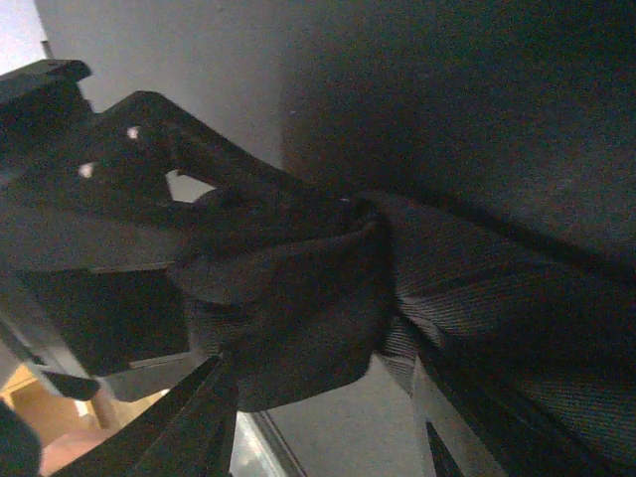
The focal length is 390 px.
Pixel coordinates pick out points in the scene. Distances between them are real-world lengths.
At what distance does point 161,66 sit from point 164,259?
147 millimetres

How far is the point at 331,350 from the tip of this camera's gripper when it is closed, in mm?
11

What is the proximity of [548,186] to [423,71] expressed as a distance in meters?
0.03

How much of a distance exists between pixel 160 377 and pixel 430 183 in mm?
103

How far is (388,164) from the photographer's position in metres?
0.09

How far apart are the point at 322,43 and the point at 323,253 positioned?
0.169 feet

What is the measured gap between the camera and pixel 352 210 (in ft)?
0.34

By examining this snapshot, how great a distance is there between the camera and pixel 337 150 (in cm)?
10.6

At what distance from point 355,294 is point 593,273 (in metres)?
0.05

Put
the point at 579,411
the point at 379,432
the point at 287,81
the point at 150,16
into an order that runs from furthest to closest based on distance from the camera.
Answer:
the point at 150,16
the point at 379,432
the point at 287,81
the point at 579,411

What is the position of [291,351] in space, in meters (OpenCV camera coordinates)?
(-0.006, 0.030, 0.103)

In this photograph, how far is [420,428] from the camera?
89 millimetres

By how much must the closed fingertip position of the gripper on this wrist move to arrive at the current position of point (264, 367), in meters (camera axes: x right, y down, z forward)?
(-0.016, 0.000, 0.007)

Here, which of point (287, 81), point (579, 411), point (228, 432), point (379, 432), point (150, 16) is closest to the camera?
point (579, 411)

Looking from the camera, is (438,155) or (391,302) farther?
(391,302)

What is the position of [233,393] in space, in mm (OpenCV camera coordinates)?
(-20, 37, 95)

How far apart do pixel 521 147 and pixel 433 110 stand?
0.02m

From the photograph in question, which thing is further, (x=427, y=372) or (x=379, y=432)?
(x=379, y=432)

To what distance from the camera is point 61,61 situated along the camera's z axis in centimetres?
11.7

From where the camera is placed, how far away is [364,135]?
0.10m

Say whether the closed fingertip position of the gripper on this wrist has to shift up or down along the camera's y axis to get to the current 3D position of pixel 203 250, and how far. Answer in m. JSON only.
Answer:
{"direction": "up", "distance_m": 0.031}

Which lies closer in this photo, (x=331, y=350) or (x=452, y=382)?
(x=452, y=382)

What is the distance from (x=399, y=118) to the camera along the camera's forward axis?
0.276ft

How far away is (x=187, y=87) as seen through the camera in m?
0.18

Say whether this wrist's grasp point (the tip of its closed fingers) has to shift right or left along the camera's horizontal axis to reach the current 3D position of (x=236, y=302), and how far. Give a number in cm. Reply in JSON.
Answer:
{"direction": "left", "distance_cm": 2.2}

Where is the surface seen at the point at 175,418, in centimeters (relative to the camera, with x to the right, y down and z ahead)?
(-2.2, 2.9, 6.2)

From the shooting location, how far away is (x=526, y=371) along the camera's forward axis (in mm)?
76
